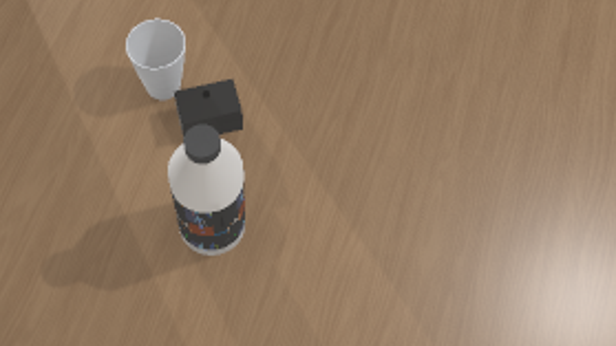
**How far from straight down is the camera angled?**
25 degrees.

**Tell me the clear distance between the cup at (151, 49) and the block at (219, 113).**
1.0 cm.

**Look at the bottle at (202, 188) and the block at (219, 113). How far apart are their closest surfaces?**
6.2 cm.

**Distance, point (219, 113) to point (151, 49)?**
10.8 cm.

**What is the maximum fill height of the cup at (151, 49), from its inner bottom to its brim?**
7.9 cm.

